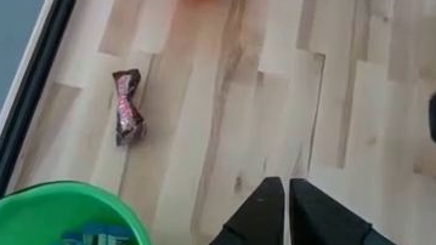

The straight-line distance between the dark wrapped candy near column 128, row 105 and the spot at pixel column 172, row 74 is 7.7 centimeters.
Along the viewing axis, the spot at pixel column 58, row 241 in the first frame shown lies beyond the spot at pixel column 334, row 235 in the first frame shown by 36.8 centimeters.
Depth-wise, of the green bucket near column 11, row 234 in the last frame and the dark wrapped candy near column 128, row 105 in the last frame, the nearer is the green bucket.
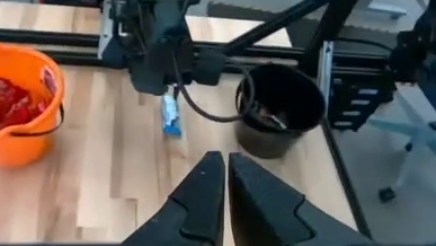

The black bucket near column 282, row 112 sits 70.7 centimeters from the camera.
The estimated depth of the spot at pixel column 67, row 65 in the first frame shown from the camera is 54.1 centimeters.
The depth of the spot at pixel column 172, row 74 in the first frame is 53.3 centimeters.
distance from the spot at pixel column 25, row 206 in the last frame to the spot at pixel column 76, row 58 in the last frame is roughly 30.0 centimeters
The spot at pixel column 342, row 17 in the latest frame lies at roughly 69.0 centimeters from the camera.
